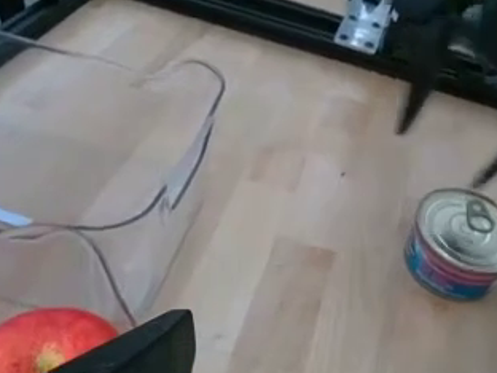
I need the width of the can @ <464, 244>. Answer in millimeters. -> Best guess: 79 millimeters.
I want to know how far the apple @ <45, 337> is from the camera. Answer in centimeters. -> I'd say 22.7 centimeters.
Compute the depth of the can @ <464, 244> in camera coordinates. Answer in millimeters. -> 379 millimeters from the camera.
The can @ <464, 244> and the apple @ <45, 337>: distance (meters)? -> I get 0.275 meters.
